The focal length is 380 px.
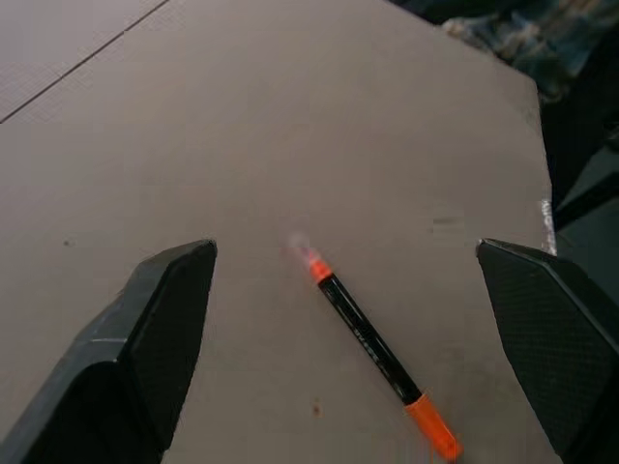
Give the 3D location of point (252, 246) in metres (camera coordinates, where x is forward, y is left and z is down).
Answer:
(0.241, 0.036, 0.008)

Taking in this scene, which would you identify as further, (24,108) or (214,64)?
(214,64)

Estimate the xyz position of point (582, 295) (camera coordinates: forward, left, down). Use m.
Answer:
(0.068, -0.050, 0.011)

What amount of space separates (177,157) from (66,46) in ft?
0.44

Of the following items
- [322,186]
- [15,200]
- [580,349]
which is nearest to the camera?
[580,349]

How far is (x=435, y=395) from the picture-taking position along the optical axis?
0.22 metres

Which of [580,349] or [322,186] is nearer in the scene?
[580,349]

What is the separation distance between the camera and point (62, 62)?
0.917 feet

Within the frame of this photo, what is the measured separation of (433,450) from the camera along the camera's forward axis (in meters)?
0.20

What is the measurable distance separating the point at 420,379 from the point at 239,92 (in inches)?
10.18

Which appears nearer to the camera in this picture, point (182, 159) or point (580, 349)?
point (580, 349)

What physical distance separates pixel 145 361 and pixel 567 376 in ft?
0.24

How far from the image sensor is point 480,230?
1.009ft

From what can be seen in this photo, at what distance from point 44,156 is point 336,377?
8.78 inches

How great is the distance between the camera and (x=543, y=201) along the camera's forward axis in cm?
35.5

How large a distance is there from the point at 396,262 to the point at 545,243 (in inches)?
5.91

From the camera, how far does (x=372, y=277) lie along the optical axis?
0.25 m

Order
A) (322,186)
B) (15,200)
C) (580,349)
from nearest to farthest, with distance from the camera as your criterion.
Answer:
1. (580,349)
2. (15,200)
3. (322,186)

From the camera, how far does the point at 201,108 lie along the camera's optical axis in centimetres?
29.6

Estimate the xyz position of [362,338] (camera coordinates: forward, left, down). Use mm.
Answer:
(227, -31, 63)

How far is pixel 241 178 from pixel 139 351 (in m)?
0.21

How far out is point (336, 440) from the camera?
0.644ft

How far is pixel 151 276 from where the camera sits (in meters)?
0.07
